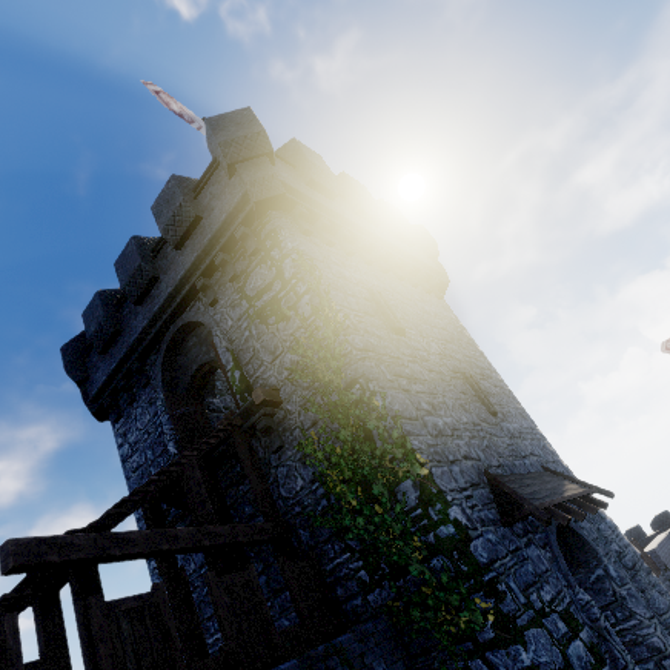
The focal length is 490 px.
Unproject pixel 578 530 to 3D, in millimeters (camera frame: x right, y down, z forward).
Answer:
(6295, 5114, 12895)

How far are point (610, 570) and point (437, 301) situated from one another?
33.9 ft

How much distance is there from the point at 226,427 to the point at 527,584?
7081mm

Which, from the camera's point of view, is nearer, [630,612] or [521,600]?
[521,600]

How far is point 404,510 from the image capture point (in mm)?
9394

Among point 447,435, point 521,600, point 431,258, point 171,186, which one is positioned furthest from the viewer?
point 431,258

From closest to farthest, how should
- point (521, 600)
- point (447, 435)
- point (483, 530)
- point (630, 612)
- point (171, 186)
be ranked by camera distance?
point (521, 600) < point (483, 530) < point (447, 435) < point (630, 612) < point (171, 186)

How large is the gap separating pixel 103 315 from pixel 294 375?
8.32 metres

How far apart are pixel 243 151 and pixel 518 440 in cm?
1136

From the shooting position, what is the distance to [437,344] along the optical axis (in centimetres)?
1547

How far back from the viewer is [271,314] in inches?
496

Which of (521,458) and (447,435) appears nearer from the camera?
(447,435)

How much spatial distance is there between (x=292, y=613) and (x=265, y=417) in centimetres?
450

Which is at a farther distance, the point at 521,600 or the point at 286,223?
the point at 286,223

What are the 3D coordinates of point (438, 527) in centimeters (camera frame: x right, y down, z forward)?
(189, 356, 896)

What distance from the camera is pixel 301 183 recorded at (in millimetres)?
14959

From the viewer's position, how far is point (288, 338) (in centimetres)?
1208

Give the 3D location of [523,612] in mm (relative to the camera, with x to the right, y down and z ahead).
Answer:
(3231, 4795, 8379)

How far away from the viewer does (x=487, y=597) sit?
27.2 feet

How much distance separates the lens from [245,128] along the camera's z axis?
1379 centimetres

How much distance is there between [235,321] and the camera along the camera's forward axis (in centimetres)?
1341

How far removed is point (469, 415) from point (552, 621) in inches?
209

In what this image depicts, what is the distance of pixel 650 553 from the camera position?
30494 mm
